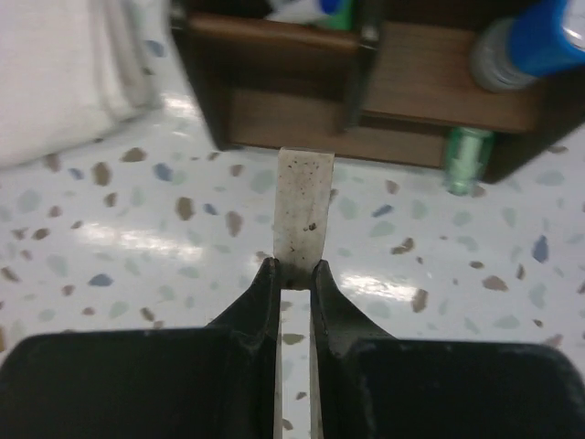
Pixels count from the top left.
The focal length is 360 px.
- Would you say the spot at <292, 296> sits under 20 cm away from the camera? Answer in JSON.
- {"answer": false}
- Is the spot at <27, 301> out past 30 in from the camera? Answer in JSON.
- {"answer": false}
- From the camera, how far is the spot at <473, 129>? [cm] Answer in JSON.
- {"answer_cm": 20.9}
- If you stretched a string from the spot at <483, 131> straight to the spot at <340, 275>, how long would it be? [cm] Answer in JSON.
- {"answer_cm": 14.7}
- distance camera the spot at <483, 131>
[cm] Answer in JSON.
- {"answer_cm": 20.8}
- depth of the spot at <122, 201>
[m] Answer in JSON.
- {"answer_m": 0.287}
